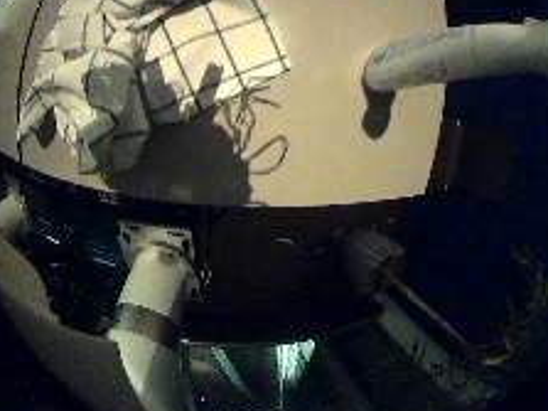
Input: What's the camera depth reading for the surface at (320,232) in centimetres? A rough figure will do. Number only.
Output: 167
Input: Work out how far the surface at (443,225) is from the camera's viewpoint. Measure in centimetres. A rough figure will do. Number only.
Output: 121
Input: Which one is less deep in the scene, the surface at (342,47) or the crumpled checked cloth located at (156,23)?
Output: crumpled checked cloth located at (156,23)
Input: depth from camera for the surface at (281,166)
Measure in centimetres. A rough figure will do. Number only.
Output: 24
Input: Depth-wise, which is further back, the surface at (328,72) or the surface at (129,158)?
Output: surface at (328,72)
